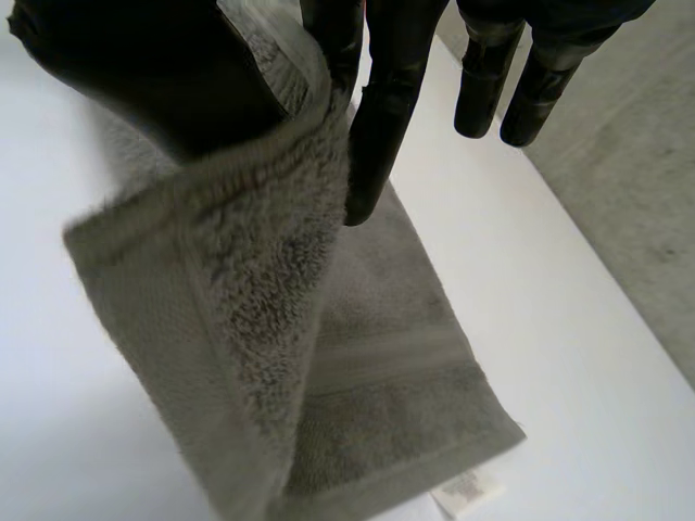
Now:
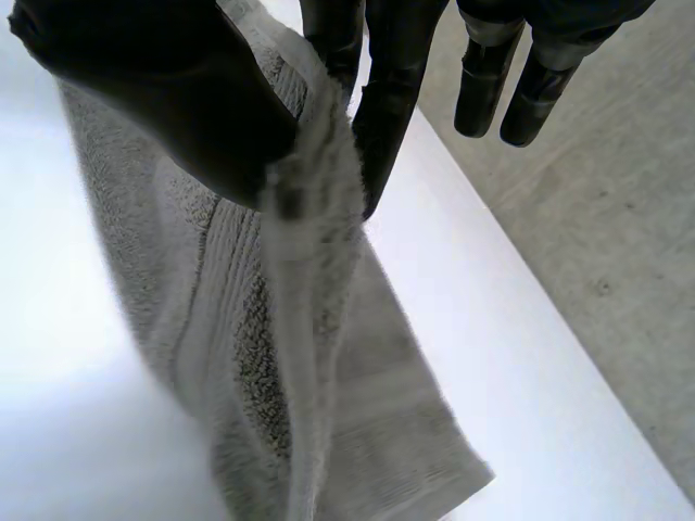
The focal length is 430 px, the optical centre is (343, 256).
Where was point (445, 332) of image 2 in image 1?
[484, 295]
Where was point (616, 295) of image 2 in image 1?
[681, 261]
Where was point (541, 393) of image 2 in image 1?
[589, 360]
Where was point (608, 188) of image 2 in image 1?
[674, 144]
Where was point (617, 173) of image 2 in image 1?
[685, 127]
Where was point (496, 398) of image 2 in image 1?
[538, 363]
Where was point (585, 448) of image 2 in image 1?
[638, 419]
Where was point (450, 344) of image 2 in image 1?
[488, 307]
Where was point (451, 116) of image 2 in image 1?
hidden
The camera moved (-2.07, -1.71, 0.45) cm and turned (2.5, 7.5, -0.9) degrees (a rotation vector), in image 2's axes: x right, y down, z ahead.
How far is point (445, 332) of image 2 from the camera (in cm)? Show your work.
Same point in image 1: (484, 295)
Lens distortion: small
Without the rotation = (484, 295) rotated by (-2.5, -7.5, 0.9) degrees = (424, 314)
Parallax in x = 424 - 445 = -21 px
Pixels from centre = 424 - 343 = 81 px
Depth = (focal length * move right - pixels from centre * move ahead) / parallax = (430 * (-2.07) - 81 * 0.45) / (-21) = (-890.1 - 36.45) / (-21) = -926.55 / (-21) = 44.1 cm
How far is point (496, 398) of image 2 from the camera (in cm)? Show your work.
Same point in image 1: (538, 363)
Lens distortion: small
Without the rotation = (538, 363) rotated by (-2.5, -7.5, 0.9) degrees = (474, 380)
Parallax in x = 474 - 496 = -22 px
Pixels from centre = 474 - 343 = 131 px
Depth = (focal length * move right - pixels from centre * move ahead) / parallax = (430 * (-2.07) - 131 * 0.45) / (-22) = (-890.1 - 58.95) / (-22) = -949.05 / (-22) = 43.1 cm
